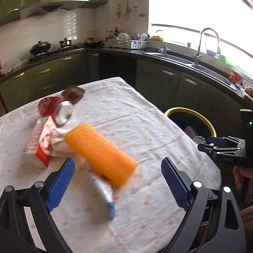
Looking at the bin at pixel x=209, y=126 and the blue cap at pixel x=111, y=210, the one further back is the bin.
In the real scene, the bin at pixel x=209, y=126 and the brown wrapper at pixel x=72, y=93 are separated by 55 centimetres, point to point.
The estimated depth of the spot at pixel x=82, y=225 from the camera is 13 centimetres.
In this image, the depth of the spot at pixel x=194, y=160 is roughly 24 centimetres.
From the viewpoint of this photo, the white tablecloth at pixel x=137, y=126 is 31 centimetres away.
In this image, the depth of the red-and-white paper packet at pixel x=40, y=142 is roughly 18 centimetres.
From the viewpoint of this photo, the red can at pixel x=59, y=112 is 26 centimetres away.
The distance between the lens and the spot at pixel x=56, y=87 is 131 centimetres.
